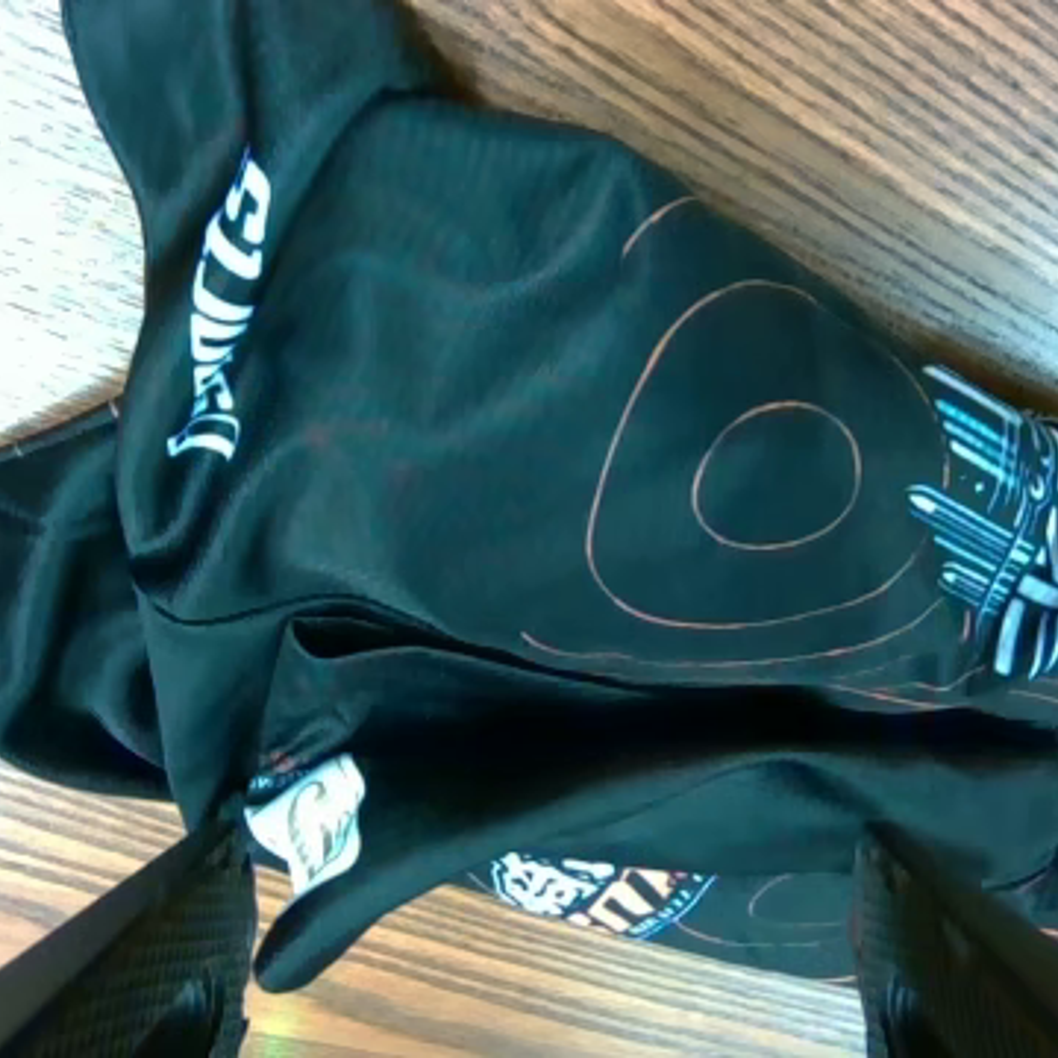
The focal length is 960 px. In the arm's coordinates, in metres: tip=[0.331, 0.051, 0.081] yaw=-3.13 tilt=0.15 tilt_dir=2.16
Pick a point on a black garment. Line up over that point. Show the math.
Black garment: at (536, 524)
Spot straight below the gripper: (522, 514)
Offset right in the picture ~ 0.003 m
Offset up in the picture ~ -0.002 m
Picture right, in the arm's axes = (cos(yaw), sin(yaw)) = (cos(-3.13), sin(-3.13)) = (-1.000, -0.012)
Picture up, in the arm's axes = (-sin(yaw), cos(yaw)) = (0.012, -1.000)
Move = offset right * picture right + offset up * picture up = 0.003 * (-1.000, -0.012) + (-0.002) * (0.012, -1.000) = (-0.003, 0.002) m
New position = tip + move = (0.331, 0.051) + (-0.003, 0.002) = (0.328, 0.053) m
Distance to move = sqrt((-0.003)**2 + 0.002**2) = 0.004 m
Lined up before the move (within 0.02 m)? 0.004 < 0.02, so yes
